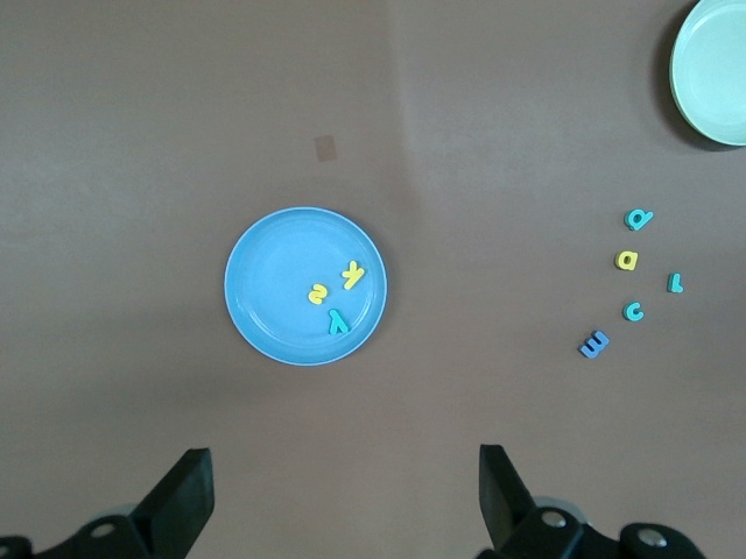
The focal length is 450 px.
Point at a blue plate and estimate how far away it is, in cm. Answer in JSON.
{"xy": [268, 291], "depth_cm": 57.2}
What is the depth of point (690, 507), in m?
0.662
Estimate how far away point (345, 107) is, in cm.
54.9
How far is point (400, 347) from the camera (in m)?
0.599
